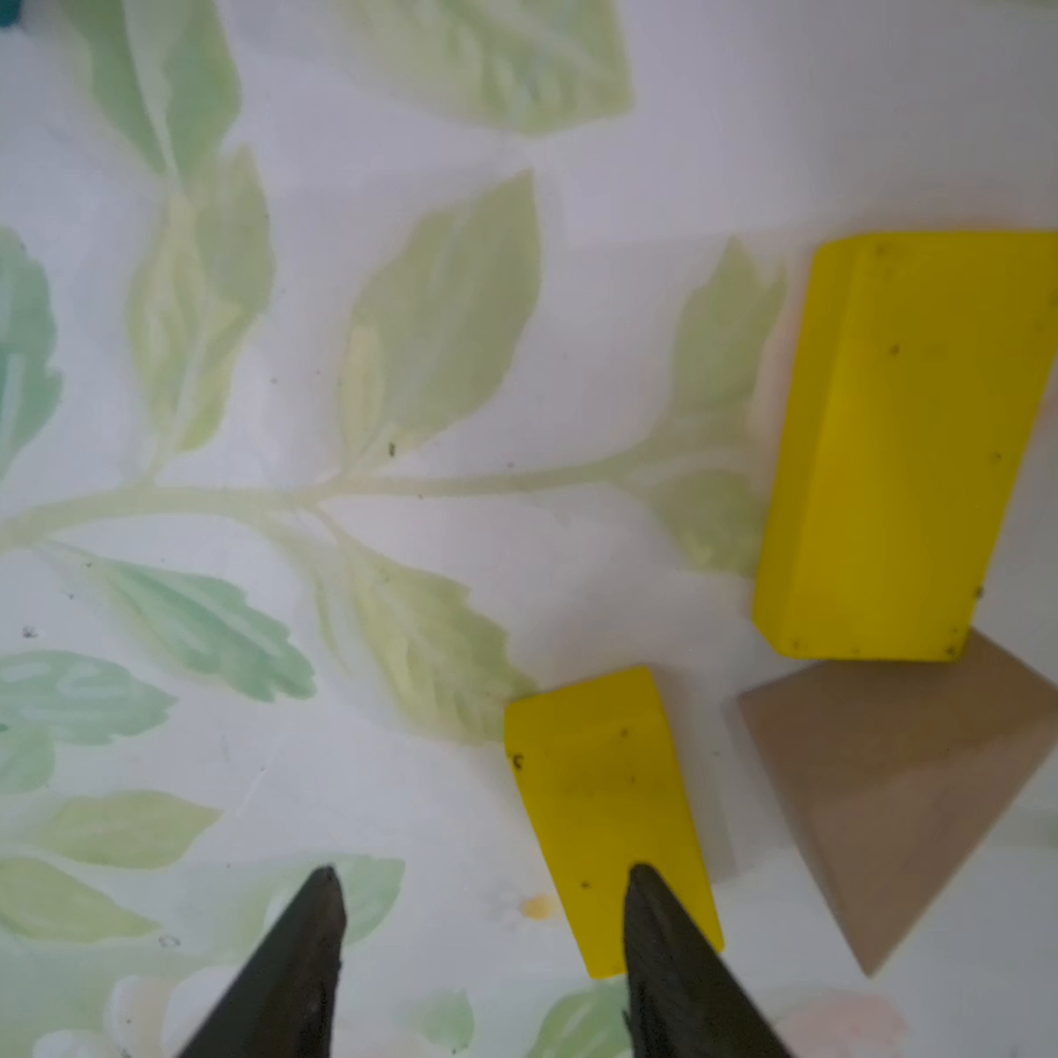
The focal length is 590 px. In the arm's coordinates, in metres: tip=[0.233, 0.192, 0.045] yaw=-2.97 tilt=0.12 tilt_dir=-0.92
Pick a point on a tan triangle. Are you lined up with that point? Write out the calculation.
Tan triangle: at (905, 778)
Spot straight below the gripper: (495, 734)
Offset right in the image ≈ 0.065 m
Offset up in the image ≈ 0.017 m (measured in the arm's xy plane; from this camera angle, the point appears below the landing spot)
Image right, in the arm's axes = (cos(yaw), sin(yaw)) = (cos(-2.97), sin(-2.97)) = (-0.985, -0.171)
Image up, in the arm's axes = (-sin(yaw), cos(yaw)) = (0.171, -0.985)
Move = offset right * image right + offset up * image up = 0.065 * (-0.985, -0.171) + 0.017 * (0.171, -0.985) = (-0.061, -0.028) m
New position = tip + move = (0.233, 0.192) + (-0.061, -0.028) = (0.172, 0.164) m
Length of the move = sqrt((-0.061)^2 + (-0.028)^2) = 0.067 m
Lined up (within 0.02 m)? 0.067 >= 0.02, so no
